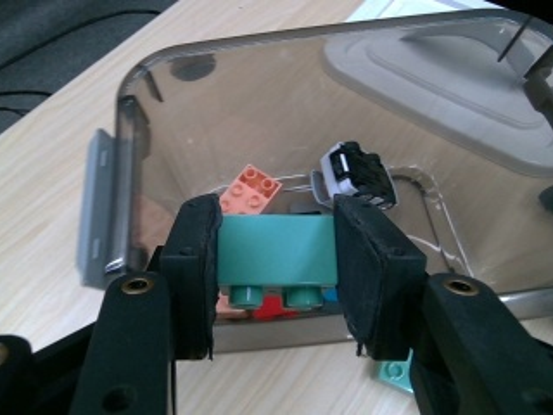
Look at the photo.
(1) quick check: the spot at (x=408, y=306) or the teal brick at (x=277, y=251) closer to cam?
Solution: spot at (x=408, y=306)
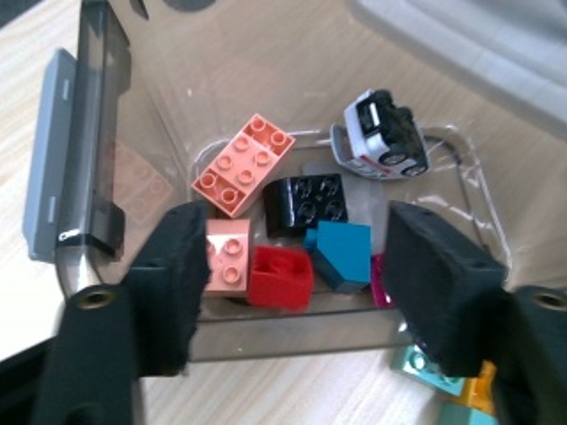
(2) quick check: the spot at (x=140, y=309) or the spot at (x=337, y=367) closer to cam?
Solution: spot at (x=140, y=309)
